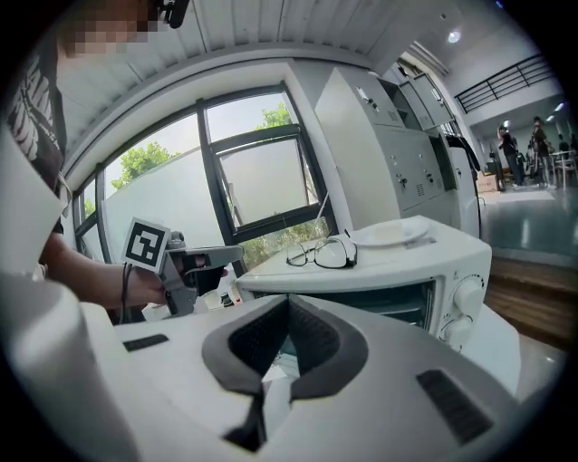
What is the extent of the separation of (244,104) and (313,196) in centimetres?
125.0

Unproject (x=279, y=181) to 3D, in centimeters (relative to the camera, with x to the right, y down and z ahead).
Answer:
(-9.6, -49.8, 132.8)

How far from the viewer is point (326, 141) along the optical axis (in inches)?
35.10

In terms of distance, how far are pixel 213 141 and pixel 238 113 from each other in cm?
43.4

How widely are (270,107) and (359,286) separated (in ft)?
5.683

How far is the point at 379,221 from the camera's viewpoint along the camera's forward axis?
0.682m

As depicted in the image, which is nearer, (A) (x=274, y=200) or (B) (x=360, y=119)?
(B) (x=360, y=119)

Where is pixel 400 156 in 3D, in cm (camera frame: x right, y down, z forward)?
(56.7, -37.4, 52.3)

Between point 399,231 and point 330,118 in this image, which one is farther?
point 330,118

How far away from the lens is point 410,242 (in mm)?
164

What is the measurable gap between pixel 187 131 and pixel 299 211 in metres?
1.417

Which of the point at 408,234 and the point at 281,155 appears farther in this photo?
the point at 281,155

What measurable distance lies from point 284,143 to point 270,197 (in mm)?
564

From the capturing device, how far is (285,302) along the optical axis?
0.329 ft

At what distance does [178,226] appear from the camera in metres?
1.039

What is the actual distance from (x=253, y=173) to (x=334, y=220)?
88.9 centimetres

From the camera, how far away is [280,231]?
126.5 cm

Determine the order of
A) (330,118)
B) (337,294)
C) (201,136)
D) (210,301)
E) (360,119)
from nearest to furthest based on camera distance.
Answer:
1. (337,294)
2. (360,119)
3. (330,118)
4. (201,136)
5. (210,301)

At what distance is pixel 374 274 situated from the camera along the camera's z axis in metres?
0.142

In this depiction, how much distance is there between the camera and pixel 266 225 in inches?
44.53

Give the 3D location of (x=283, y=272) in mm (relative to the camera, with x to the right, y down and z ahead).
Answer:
(-11, 75, 242)

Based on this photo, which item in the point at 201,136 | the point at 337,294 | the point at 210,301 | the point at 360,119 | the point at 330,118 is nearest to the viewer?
the point at 337,294

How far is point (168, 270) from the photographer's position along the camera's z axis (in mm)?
144
